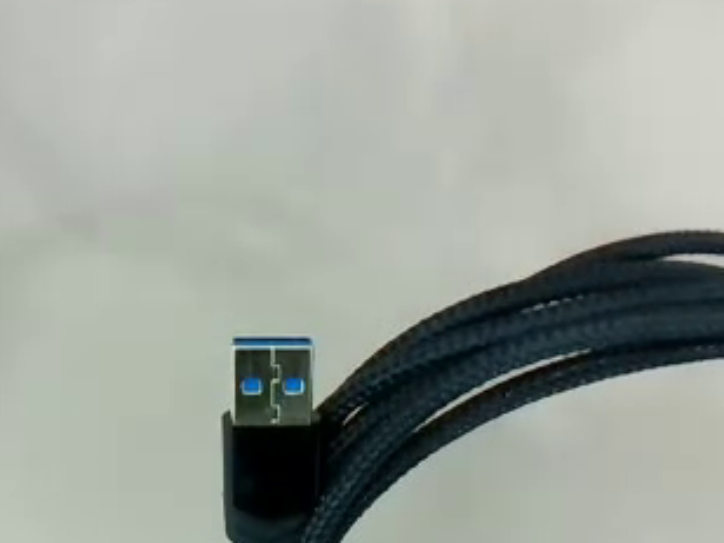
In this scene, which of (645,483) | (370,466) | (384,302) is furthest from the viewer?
(645,483)

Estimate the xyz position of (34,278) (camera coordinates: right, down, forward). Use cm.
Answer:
(-10.9, 0.1, 27.0)

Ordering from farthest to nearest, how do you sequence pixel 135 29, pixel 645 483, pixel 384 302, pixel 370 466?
pixel 645 483
pixel 384 302
pixel 135 29
pixel 370 466

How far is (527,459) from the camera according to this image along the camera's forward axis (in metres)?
0.29

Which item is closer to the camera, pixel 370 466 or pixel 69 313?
pixel 370 466

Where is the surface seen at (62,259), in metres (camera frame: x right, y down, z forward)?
(-0.098, -0.005, 0.269)

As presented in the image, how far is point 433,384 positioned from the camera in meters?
0.12

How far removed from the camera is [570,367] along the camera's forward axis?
0.12 meters

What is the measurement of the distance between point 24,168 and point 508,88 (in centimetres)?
15.8

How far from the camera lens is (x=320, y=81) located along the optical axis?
0.866 feet

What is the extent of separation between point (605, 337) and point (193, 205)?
0.18 m

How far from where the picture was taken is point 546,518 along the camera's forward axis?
30.1 centimetres

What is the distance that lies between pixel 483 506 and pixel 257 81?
6.59 inches

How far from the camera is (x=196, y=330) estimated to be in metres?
0.28

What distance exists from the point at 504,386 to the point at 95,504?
21.4cm

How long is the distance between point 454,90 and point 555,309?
0.527 ft

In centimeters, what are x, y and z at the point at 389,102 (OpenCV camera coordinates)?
(0.9, -5.4, 26.7)

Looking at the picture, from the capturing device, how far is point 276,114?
0.869 ft

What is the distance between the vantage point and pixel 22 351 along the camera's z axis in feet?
0.90

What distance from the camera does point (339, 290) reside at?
0.28 metres

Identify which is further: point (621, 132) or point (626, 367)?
point (621, 132)

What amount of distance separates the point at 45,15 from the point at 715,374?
262 mm

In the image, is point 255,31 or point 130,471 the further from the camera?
point 130,471
